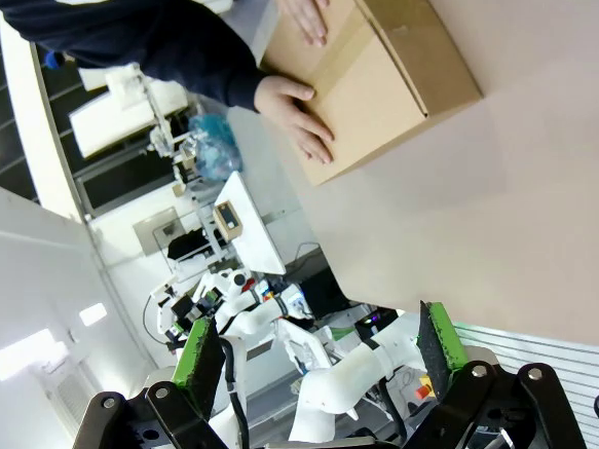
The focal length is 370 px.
The actual distance between the surface at (x=118, y=97) and the surface at (x=546, y=416) is close to 16.9 feet.
The depth of the surface at (x=13, y=67) is 12.6 feet.
Along the camera's viewing axis, the surface at (x=339, y=370) is 2.7 feet out.
Going straight from the surface at (x=519, y=165) to the surface at (x=181, y=222) covers 17.3 feet.
The depth of the surface at (x=546, y=416) is 0.2 feet.
Of the two, the surface at (x=181, y=222) and the surface at (x=519, y=165), the farther is the surface at (x=181, y=222).
As the crow flies, the surface at (x=339, y=370) to the surface at (x=31, y=184) is 16.1 feet.
